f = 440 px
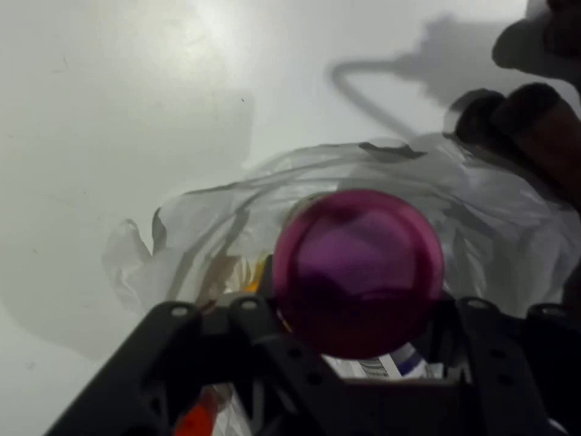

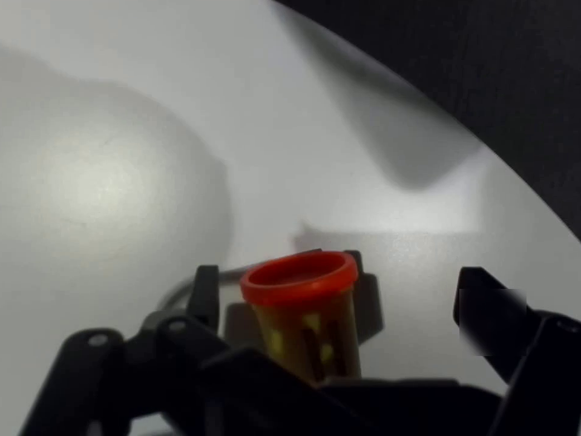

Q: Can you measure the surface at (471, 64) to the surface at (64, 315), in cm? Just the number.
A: 120.1
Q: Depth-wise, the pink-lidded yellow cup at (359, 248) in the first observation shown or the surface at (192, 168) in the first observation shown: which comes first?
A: pink-lidded yellow cup at (359, 248) in the first observation shown
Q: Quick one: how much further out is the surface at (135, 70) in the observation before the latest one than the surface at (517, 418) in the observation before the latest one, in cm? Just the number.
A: 21.7
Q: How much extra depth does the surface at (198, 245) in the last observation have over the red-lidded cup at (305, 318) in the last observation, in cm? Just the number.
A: 4.0
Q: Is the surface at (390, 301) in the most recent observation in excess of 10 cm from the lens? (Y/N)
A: Y.
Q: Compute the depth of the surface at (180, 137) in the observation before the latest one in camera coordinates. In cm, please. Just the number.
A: 31.1
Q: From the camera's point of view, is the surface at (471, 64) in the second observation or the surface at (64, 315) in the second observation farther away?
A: surface at (471, 64) in the second observation
